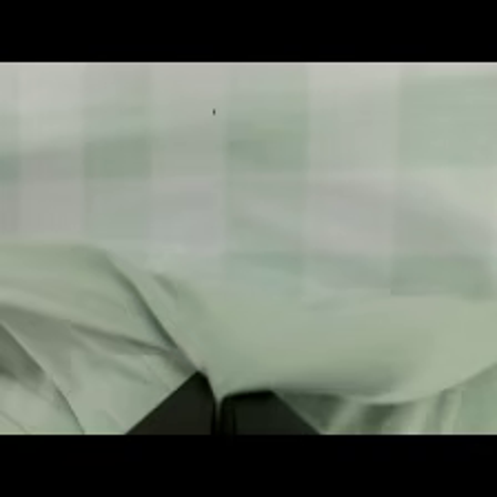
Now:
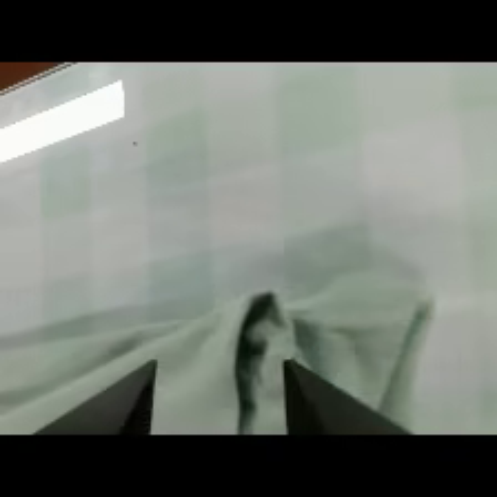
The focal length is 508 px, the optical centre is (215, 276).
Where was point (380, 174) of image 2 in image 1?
out of view
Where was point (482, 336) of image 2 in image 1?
out of view
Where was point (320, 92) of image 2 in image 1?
[448, 109]
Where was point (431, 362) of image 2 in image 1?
out of view
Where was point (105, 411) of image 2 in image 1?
on the gripper
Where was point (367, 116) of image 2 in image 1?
out of view
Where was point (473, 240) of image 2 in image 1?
out of view
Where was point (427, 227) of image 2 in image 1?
out of view
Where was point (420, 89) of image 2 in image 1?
out of view
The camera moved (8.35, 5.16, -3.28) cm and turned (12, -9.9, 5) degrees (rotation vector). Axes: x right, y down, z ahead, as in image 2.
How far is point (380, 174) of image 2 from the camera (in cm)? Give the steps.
Same point in image 1: out of view, so can't triangulate
Depth by eye ~ 22.9 cm
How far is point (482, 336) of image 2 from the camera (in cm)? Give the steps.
Same point in image 1: out of view, so can't triangulate
Depth by eye ~ 20.6 cm
